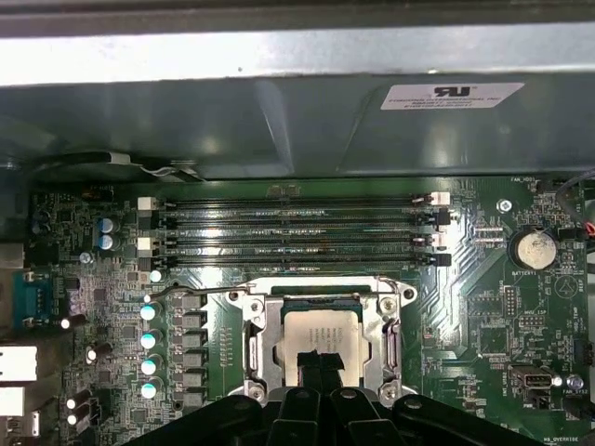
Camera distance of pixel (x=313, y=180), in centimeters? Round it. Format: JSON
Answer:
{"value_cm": 20}
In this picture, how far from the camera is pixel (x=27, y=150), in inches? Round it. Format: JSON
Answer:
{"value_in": 5}
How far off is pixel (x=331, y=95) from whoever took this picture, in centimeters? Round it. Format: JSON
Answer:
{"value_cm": 9}
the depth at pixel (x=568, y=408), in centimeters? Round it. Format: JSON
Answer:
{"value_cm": 19}
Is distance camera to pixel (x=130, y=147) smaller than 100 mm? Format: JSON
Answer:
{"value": false}
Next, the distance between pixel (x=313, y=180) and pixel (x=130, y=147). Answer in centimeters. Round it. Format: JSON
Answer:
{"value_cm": 9}
